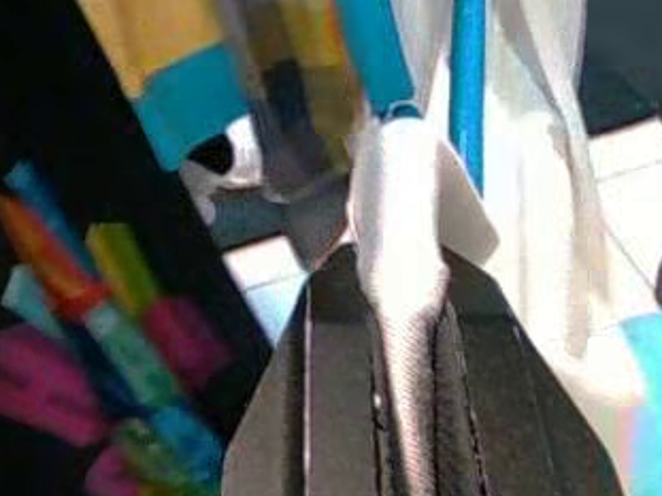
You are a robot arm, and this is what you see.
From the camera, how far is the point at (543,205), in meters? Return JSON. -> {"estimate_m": 0.155}
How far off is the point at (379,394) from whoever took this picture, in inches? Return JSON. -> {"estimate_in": 3.2}
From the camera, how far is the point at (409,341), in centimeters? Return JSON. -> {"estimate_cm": 8.4}
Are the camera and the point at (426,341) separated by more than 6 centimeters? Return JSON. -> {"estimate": true}
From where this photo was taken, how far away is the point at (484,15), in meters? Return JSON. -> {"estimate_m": 0.172}
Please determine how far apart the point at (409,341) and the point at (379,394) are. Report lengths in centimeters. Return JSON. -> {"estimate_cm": 0.7}
